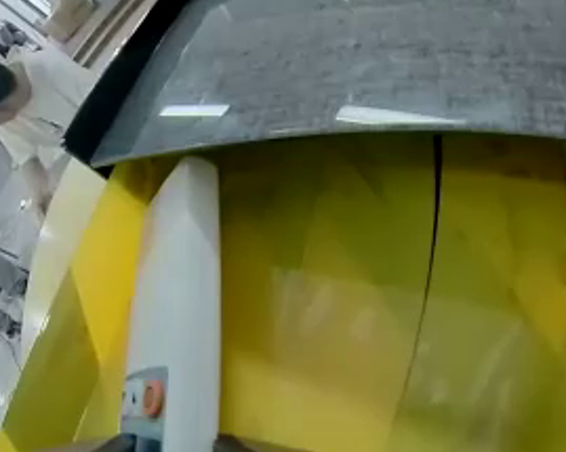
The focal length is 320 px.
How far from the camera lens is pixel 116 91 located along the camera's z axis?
0.16m

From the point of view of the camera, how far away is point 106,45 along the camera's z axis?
342.9cm

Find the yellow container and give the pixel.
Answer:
(487,324)

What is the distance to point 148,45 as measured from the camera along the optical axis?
7.04 inches

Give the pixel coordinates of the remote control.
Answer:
[173,345]

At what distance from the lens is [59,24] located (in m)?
3.87
